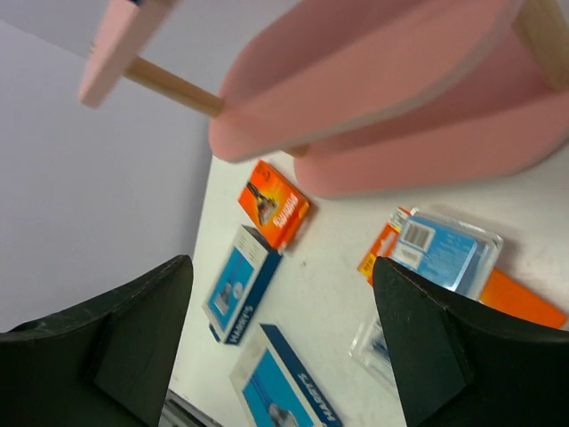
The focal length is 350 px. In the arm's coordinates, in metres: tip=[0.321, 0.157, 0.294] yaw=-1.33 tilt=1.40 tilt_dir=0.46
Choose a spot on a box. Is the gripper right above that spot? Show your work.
Box: at (279, 393)
Spot straight below the gripper: (513, 314)
Error right in the picture ~ -0.306 m
Error up in the picture ~ -0.074 m
Picture right, in the arm's axes = (cos(yaw), sin(yaw)) = (cos(-1.33), sin(-1.33)) = (0.238, -0.971)
Picture up, in the arm's axes = (-sin(yaw), cos(yaw)) = (0.971, 0.238)
Move = error right * picture right + error up * picture up = -0.306 * (0.238, -0.971) + (-0.074) * (0.971, 0.238) = (-0.145, 0.280) m
New position = tip + move = (0.321, 0.157) + (-0.145, 0.280) = (0.176, 0.437) m
Distance to move = sqrt((-0.145)**2 + 0.280**2) = 0.315 m
Lined up (within 0.02 m)? 0.315 >= 0.02, so no
